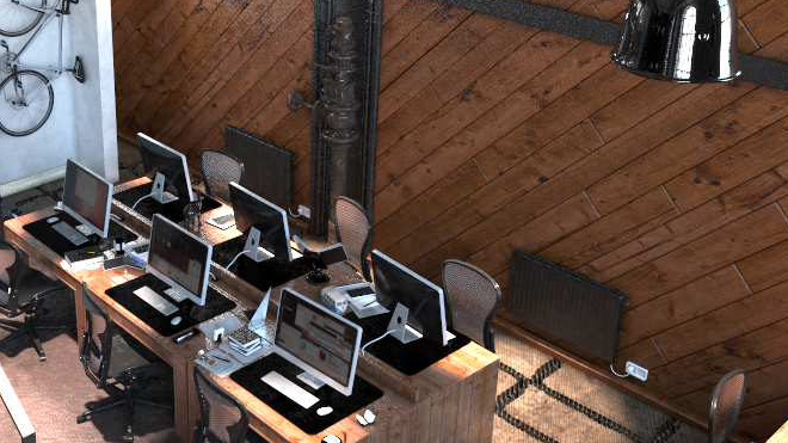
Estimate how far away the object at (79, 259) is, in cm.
868.6
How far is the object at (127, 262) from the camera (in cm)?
861.1
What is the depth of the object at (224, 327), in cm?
779.5
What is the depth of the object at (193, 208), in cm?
925.4
